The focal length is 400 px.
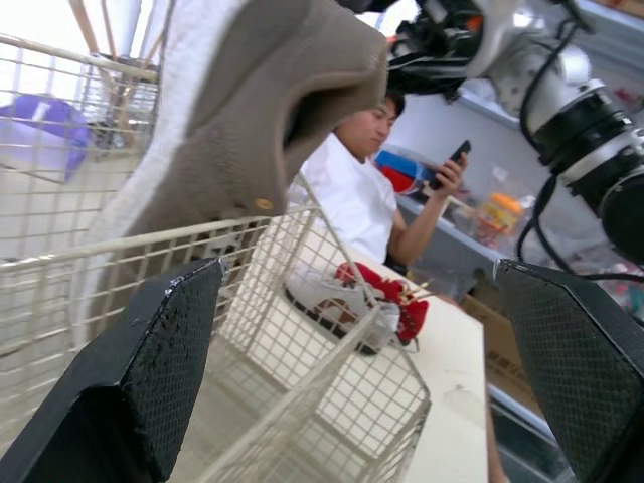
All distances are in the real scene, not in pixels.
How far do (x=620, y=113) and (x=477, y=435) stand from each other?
36.2cm

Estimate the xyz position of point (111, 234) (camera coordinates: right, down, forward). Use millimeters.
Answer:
(-114, -3, 212)

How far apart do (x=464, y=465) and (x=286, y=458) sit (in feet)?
0.655

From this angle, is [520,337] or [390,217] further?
[390,217]

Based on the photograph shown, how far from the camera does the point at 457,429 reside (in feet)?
1.467

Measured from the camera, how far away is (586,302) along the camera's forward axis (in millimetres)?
70

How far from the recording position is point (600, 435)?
0.064m

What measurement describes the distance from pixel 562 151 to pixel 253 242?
253 mm

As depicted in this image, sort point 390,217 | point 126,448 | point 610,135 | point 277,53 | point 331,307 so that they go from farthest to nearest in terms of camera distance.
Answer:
1. point 390,217
2. point 331,307
3. point 610,135
4. point 277,53
5. point 126,448

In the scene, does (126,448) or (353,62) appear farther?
(353,62)

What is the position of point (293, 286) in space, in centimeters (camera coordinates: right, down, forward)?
(-3.9, 5.9, 51.7)

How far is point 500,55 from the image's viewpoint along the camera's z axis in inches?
12.09

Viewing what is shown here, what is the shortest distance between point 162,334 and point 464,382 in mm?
557

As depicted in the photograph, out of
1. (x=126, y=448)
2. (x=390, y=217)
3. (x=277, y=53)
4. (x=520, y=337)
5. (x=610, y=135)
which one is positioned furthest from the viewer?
(x=390, y=217)

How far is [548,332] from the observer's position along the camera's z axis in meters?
0.079

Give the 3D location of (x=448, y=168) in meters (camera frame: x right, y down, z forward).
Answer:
(0.309, -0.179, 0.975)

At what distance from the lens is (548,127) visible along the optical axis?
0.312 meters

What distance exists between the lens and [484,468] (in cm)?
41.1

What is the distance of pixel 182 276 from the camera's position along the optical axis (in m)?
0.079

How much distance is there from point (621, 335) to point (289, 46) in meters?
0.171

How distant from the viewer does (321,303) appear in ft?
1.638

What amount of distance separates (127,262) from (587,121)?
0.330m

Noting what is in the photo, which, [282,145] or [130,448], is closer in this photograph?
[130,448]
